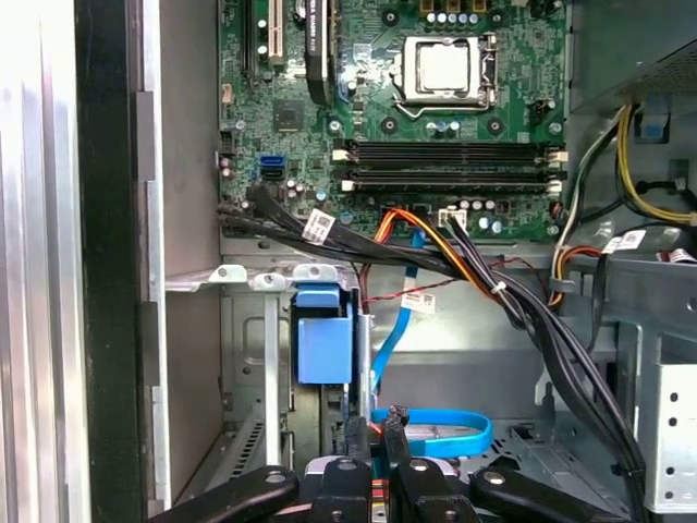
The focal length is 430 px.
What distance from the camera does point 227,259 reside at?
0.315 metres

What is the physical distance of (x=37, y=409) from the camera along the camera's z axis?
1.097ft

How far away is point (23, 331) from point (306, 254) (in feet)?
0.804

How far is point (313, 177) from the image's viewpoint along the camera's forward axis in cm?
30.2

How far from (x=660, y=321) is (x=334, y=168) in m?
0.210

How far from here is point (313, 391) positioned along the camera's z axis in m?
0.177

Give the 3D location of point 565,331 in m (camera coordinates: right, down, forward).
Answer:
(0.121, 0.036, 0.238)

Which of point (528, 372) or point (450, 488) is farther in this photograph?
point (528, 372)

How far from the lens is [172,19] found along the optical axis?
21.9 cm

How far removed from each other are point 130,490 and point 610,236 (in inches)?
13.09

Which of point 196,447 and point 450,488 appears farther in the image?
point 196,447

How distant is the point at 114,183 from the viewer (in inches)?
5.85

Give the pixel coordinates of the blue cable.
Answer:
(463, 445)

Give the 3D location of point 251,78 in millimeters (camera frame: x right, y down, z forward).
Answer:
(-66, -131, 297)

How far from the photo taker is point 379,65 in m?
0.300

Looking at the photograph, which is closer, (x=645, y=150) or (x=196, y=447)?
(x=196, y=447)

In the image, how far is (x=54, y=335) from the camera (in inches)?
13.02

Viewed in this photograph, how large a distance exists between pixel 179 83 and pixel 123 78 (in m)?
0.091
